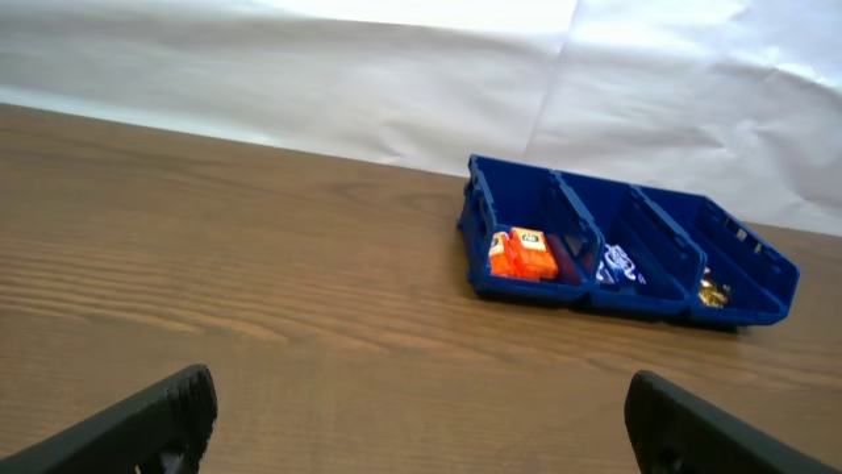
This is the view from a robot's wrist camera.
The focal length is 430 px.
Question: Should the jaws be shifted right to match up with the orange packs near (522, 253)? Format: JSON
Answer: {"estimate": true}

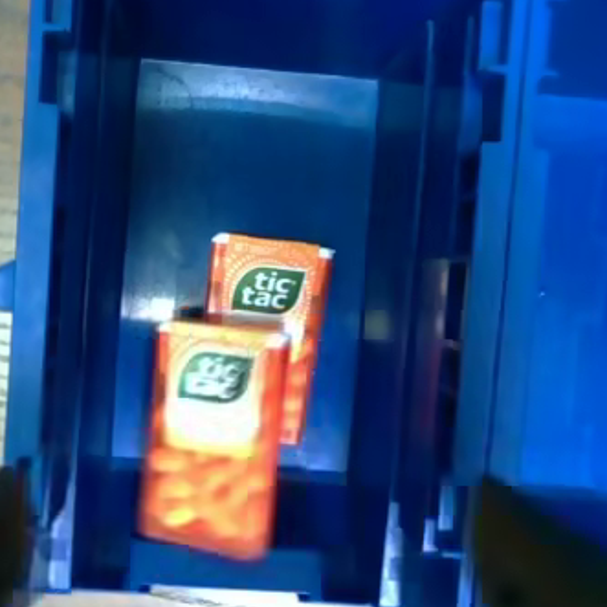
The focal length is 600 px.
Question: Should the jaws be shifted right to match up with the overlapping orange box near (208, 439)? Format: JSON
Answer: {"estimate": false}

